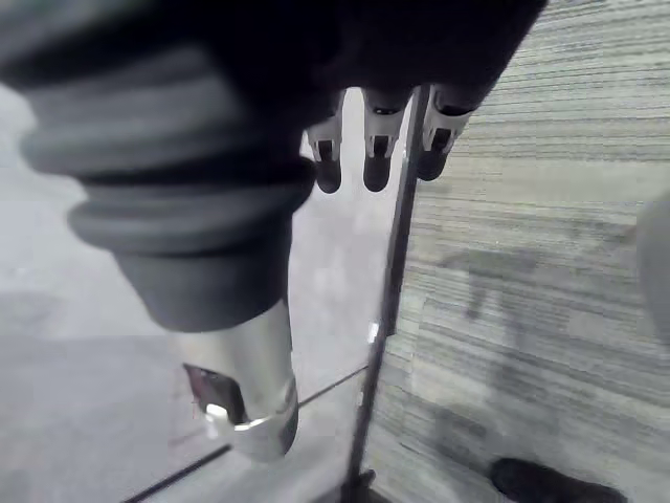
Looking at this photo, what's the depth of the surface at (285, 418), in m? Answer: 0.074
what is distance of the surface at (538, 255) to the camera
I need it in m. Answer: 0.510
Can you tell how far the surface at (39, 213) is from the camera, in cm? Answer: 19.5
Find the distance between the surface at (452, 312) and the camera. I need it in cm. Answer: 59.5
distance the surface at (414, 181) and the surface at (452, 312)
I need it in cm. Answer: 26.0
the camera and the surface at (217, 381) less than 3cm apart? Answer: no
